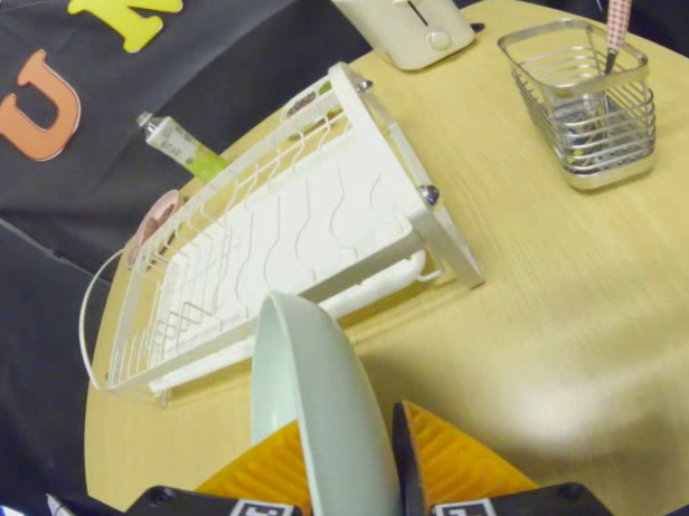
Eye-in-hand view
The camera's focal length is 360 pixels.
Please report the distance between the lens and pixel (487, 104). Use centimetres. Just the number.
33.1
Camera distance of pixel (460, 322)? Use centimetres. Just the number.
20.9
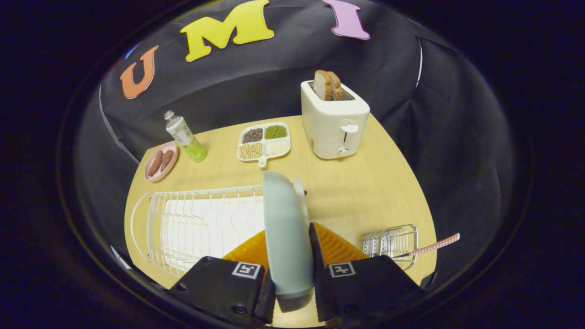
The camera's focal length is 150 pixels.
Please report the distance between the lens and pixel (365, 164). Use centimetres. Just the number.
38.8
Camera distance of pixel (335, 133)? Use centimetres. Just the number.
31.2
